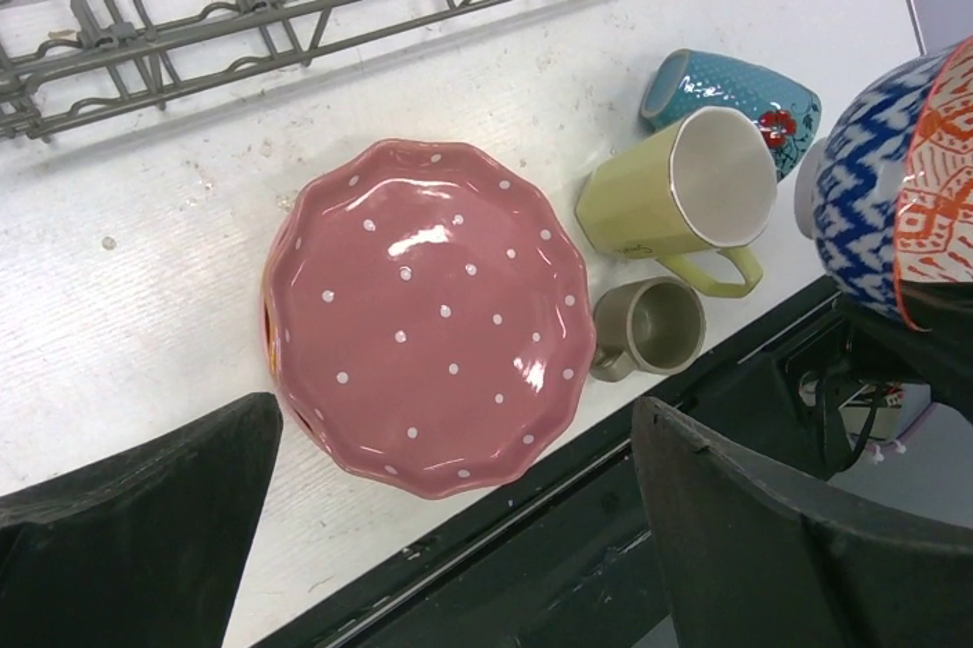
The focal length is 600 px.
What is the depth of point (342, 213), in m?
0.317
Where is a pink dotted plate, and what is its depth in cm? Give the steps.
Location: (431, 337)
Edge pixels: (429, 144), (429, 498)
Apparent size = 498 - 144 = 354 px
Actual size ≈ 19.3 cm
Depth = focal length · actual size / apparent size = 600 · 19.3 / 354 = 32.7 cm
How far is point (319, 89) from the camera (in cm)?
36.1
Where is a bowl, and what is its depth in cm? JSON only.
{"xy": [894, 148], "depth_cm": 21.1}
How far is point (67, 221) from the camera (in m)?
0.310
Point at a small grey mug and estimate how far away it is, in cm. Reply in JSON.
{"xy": [651, 317], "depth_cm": 44.3}
